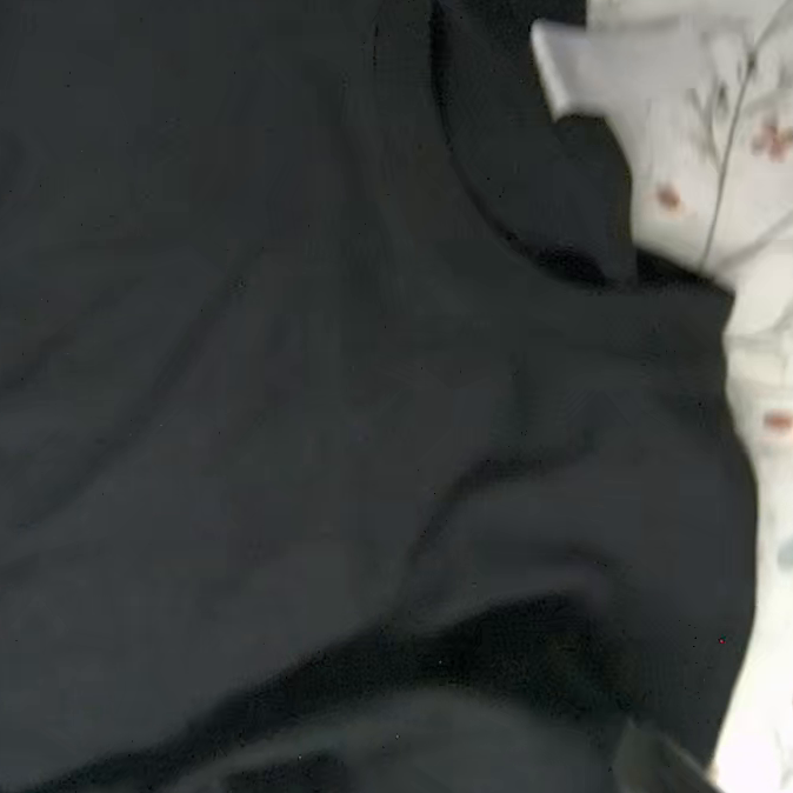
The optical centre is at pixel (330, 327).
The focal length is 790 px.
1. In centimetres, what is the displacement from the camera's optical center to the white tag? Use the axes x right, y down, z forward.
[10.3, -7.8, 25.7]
